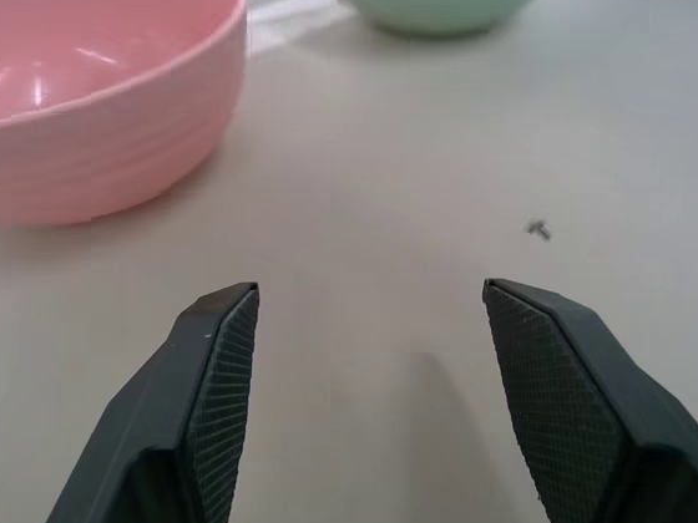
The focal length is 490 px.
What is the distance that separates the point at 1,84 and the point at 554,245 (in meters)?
0.244

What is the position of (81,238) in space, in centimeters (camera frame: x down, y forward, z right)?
(-0.9, 18.1, -10.1)

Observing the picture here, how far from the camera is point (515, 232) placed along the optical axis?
0.547 ft

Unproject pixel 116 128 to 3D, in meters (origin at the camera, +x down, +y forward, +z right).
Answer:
(-0.039, 0.141, -0.068)

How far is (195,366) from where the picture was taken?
0.068 metres

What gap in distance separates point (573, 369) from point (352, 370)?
6.7 centimetres

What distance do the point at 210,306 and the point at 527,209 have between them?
12.8cm

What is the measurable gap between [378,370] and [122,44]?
0.210 meters

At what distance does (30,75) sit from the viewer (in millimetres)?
225

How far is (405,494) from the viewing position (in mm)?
102

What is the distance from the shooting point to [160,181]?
17.5cm

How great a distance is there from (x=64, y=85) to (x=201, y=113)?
0.119 meters

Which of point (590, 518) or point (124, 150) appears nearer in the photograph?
point (590, 518)

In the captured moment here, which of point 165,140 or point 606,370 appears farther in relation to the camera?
point 165,140

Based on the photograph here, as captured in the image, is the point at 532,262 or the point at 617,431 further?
the point at 532,262

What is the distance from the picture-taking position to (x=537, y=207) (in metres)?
0.175

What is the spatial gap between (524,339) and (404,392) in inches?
1.72

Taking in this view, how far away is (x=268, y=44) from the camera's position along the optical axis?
305mm

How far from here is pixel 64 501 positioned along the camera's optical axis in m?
0.055

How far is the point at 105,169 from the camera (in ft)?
0.500

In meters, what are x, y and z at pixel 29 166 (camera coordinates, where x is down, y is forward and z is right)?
(-0.028, 0.138, -0.093)
